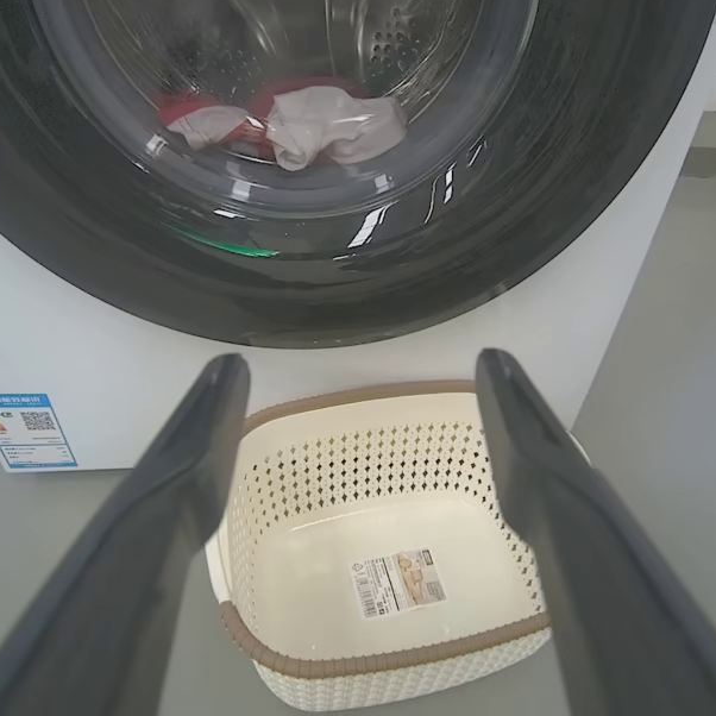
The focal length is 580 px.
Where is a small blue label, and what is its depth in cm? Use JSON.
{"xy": [20, 420], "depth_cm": 55.1}
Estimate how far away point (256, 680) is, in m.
0.483
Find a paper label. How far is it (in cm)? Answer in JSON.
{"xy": [395, 581], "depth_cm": 55.6}
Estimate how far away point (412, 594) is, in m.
0.547
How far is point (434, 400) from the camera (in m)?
0.561
